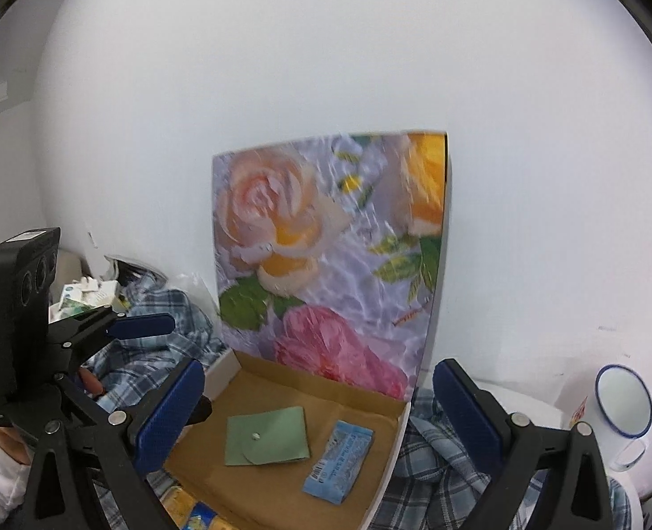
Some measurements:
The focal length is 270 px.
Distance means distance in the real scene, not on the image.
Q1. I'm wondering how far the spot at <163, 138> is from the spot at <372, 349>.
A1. 18.6 inches.

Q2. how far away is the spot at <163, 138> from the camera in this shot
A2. 15.1 inches.

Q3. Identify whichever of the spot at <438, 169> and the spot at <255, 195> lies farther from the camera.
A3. The spot at <255, 195>.

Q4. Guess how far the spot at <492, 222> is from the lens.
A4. 9.3 inches.

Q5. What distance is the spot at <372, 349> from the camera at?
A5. 10.8 inches.

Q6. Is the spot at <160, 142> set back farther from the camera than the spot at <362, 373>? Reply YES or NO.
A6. YES.

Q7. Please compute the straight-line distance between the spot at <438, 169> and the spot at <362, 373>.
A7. 8.7 inches.

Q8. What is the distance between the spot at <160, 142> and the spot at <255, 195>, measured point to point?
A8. 10.4 inches.

